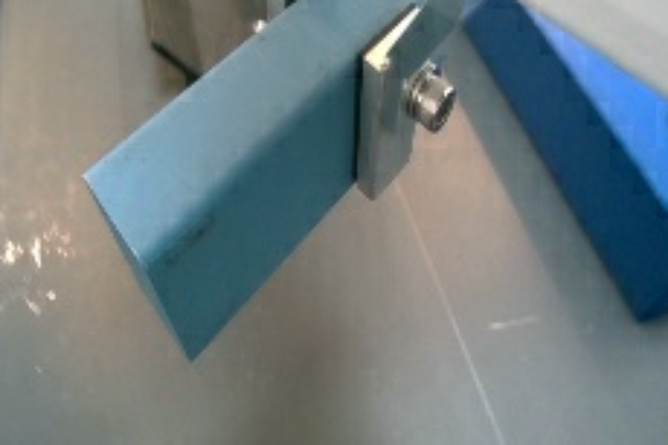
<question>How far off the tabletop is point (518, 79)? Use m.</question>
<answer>0.017 meters.</answer>
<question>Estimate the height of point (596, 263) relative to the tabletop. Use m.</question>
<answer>0.000 meters.</answer>
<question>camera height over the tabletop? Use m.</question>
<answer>0.213 meters.</answer>
